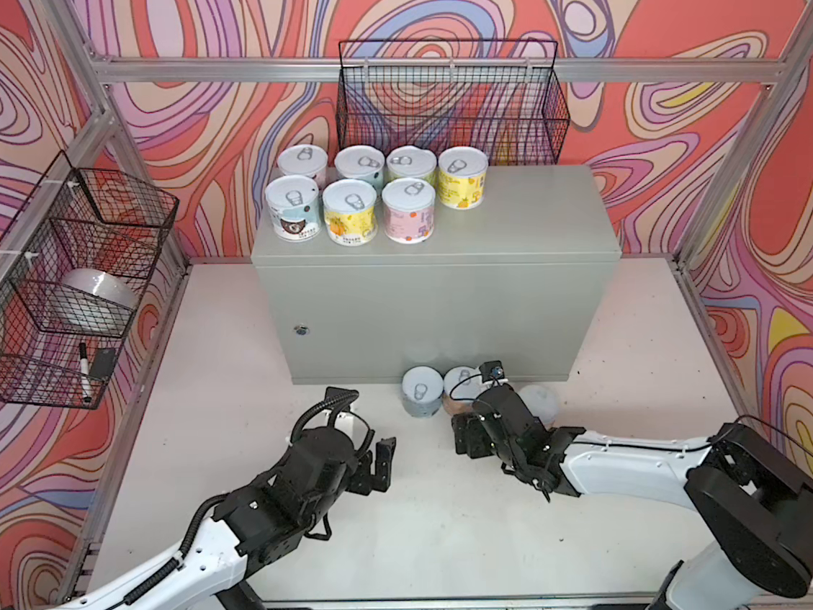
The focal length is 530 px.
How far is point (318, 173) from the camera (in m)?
0.781
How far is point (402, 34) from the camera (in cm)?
90.7
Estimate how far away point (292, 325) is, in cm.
88.7
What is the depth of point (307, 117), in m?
1.009
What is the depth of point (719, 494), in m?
0.464
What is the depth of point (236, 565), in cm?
53.1
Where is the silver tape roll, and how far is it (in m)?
(93, 291), 0.747 m
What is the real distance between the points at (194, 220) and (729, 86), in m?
1.115
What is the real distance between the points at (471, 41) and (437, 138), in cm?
19.1
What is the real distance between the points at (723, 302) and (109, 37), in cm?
129.7
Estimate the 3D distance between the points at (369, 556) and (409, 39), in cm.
86.1
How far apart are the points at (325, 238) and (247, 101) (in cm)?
39.8
